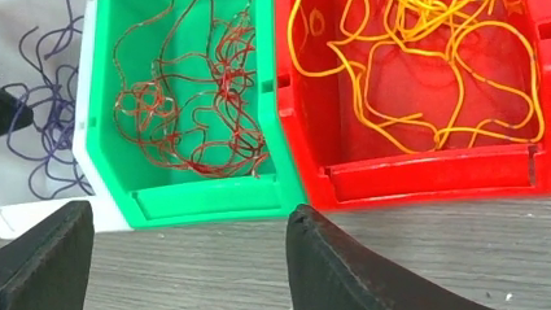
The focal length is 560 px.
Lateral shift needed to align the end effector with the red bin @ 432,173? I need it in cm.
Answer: right by 11.3 centimeters
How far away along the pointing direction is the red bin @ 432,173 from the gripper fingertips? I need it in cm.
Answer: approx. 7.6 centimeters
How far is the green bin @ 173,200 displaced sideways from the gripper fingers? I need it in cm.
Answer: left by 1.1 centimeters
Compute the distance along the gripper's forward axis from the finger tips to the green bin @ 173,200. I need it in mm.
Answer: approx. 110 millimeters
